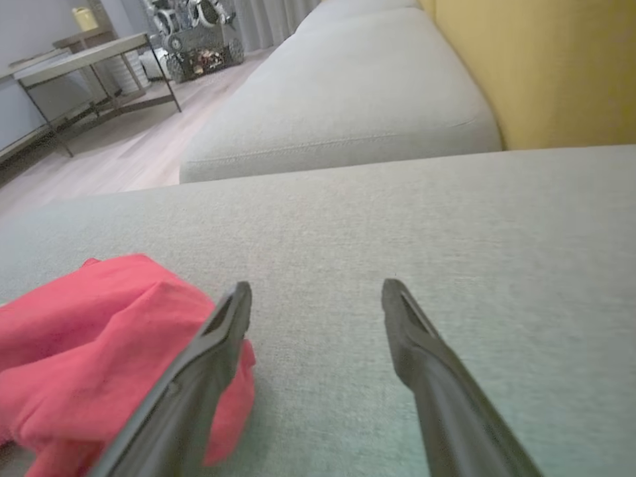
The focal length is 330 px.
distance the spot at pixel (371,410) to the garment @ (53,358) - 15 cm.
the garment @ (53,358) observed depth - 13 cm.
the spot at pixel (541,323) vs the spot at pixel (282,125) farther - The spot at pixel (282,125).
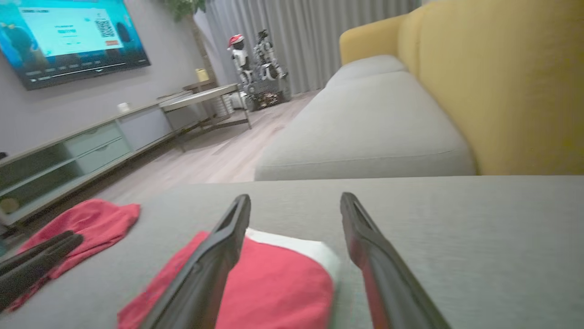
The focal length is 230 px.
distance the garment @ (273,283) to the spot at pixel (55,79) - 265 cm.
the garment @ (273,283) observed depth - 18 cm.
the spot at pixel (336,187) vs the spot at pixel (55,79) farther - The spot at pixel (55,79).
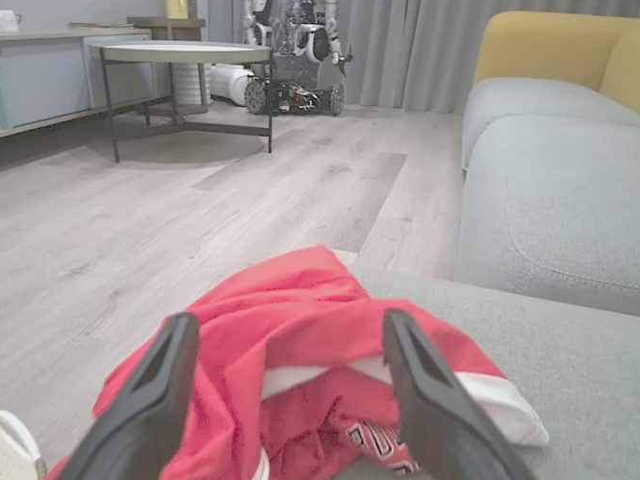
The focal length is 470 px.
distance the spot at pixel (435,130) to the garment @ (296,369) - 299 cm.
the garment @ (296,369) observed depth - 23 cm.
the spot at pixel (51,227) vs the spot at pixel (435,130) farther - The spot at pixel (435,130).
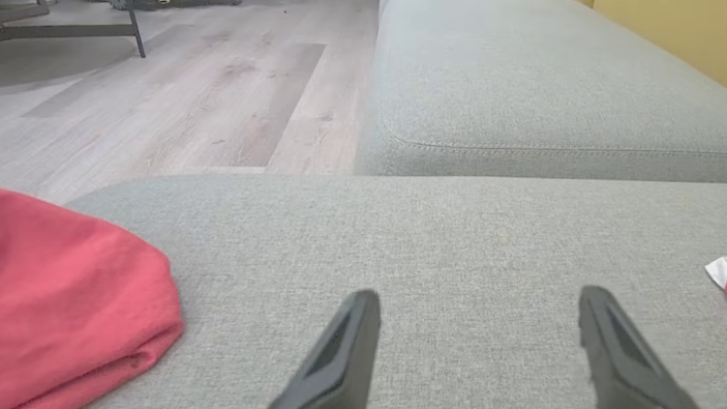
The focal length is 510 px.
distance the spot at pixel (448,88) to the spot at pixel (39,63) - 194 cm.
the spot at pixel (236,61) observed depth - 210 cm.
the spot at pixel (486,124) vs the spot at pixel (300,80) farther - The spot at pixel (300,80).
